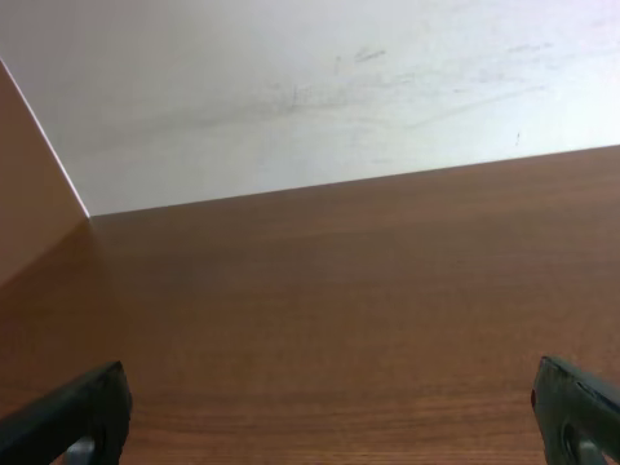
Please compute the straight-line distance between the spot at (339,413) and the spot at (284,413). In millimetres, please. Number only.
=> 40
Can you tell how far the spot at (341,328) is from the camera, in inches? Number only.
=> 14.3
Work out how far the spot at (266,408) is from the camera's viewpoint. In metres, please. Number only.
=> 0.310
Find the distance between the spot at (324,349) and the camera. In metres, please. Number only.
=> 0.348
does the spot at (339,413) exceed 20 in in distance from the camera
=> no
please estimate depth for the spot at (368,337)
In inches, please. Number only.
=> 13.7
